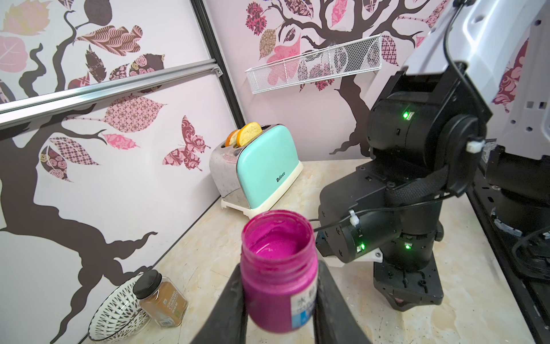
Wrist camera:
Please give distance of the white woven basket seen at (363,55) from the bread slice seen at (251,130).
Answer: 15.4 in
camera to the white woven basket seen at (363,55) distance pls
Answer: 22.3 in
